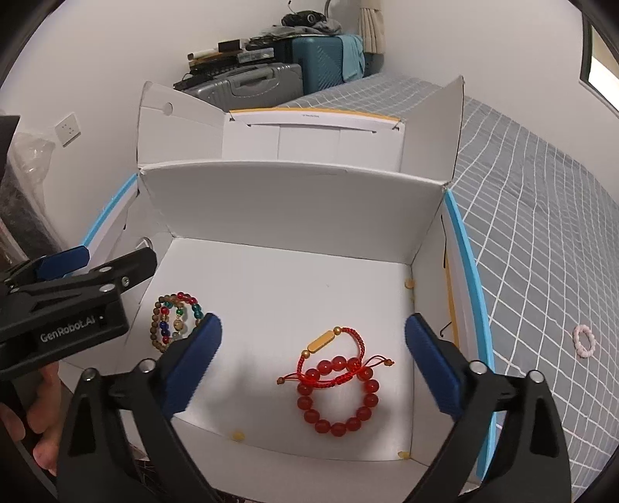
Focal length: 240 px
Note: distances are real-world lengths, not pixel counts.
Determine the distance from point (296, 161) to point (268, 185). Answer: ~1.5 inches.
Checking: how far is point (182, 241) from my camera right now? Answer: ~11.9 inches.
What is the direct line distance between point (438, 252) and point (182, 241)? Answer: ~12.5 inches.
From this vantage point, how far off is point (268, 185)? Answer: ~8.6 inches.
